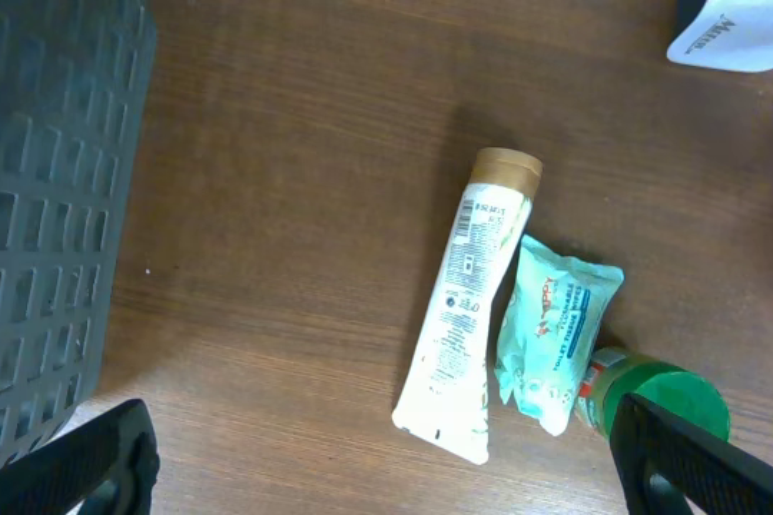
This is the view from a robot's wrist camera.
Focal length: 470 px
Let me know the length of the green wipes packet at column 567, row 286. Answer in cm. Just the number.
11.5

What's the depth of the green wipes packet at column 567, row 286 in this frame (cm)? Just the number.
32.1

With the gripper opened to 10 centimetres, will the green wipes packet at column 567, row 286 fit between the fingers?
yes

